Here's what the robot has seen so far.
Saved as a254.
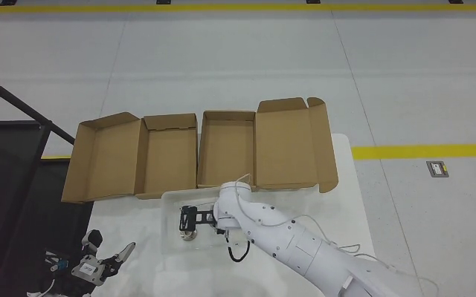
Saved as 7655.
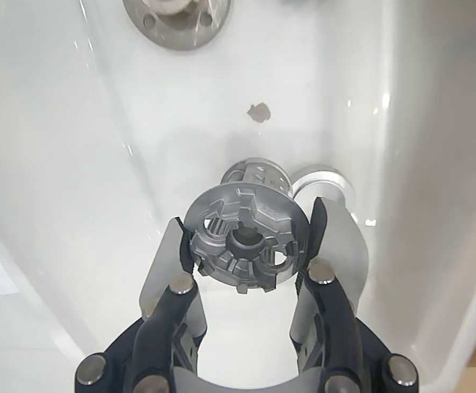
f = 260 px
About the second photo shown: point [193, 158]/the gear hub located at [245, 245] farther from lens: point [193, 158]
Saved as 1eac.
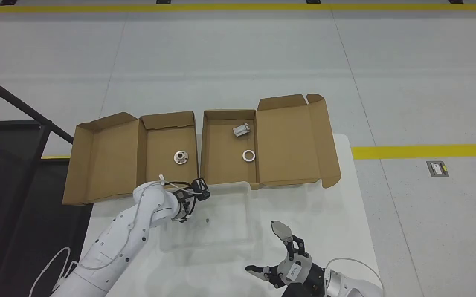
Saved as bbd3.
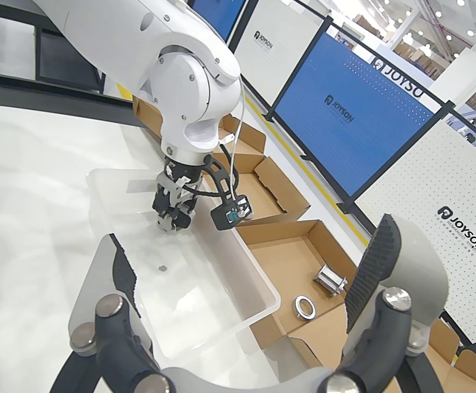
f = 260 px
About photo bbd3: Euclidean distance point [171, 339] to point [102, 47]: 364 millimetres
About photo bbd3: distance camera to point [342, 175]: 1005 millimetres
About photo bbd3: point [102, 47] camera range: 279 millimetres
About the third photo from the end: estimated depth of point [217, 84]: 160 millimetres
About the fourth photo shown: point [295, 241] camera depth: 642 millimetres
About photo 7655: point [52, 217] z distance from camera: 209 millimetres
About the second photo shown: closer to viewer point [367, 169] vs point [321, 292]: point [321, 292]
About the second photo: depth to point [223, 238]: 108 millimetres
